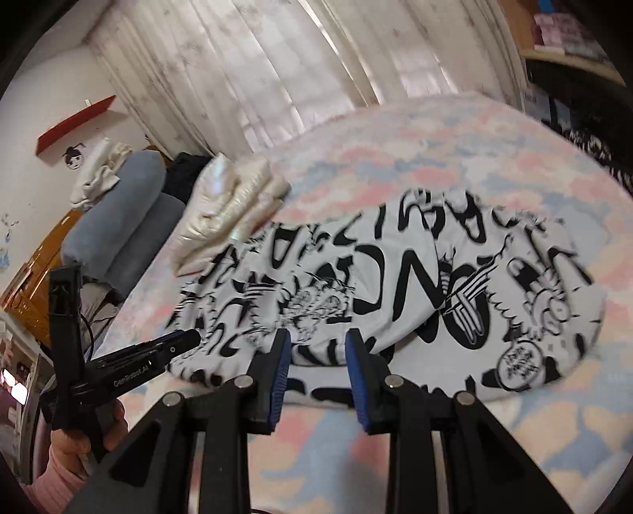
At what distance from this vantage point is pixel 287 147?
1048 millimetres

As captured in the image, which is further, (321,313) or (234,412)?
(321,313)

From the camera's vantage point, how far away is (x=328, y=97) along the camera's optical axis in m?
1.08

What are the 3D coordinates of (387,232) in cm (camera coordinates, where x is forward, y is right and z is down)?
(31.7, 9.4, -5.2)

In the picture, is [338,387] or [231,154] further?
[231,154]

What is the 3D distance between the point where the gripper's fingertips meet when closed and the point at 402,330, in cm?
11.6

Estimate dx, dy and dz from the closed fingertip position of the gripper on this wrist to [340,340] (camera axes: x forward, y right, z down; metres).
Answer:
(0.090, 0.020, 0.028)

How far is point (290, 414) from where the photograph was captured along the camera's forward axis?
8.74 inches

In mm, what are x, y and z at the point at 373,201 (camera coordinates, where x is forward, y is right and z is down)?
(443, 106, -133)

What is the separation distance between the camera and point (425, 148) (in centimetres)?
50.5

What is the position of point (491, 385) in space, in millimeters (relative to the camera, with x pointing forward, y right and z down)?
(152, 149, 98)

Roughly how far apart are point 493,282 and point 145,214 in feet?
3.90

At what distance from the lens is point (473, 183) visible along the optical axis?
35.5cm

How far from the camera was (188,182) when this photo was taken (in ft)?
4.02

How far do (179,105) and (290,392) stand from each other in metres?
1.66

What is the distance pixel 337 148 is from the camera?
733mm

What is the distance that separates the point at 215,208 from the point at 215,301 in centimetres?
23.1

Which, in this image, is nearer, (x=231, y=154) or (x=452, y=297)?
(x=452, y=297)

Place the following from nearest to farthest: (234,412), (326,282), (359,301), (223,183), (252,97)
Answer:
(234,412)
(359,301)
(326,282)
(223,183)
(252,97)

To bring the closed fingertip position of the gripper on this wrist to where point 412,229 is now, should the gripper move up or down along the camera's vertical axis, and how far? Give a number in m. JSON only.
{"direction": "up", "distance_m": 0.092}

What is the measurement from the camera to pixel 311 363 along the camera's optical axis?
0.22 meters

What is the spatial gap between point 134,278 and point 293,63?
4.296 feet

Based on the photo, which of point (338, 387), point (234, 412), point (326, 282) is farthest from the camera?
point (326, 282)

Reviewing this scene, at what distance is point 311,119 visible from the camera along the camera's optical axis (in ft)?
3.98

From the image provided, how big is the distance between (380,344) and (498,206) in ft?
0.98

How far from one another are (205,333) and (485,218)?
461mm

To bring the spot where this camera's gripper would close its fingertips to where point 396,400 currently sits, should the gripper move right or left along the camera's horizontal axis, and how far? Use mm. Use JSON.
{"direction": "right", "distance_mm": 25}
